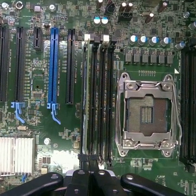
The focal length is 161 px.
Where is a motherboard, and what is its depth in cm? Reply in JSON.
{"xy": [31, 134], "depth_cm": 19.6}
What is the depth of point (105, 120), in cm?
19.8
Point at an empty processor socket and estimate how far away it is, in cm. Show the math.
Pixel: (147, 112)
Edge pixels: (148, 149), (149, 81)
Size in the image = √((149 − 148)² + (149 − 81)²) = 68 px
Real size ≈ 8.4 cm
Depth = focal length × real size / size in the image = 161 × 8.4 / 68 = 19.9 cm
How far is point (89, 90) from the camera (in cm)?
19.9
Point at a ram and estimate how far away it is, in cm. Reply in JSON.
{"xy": [88, 98], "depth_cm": 19.8}
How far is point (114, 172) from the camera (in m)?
0.197
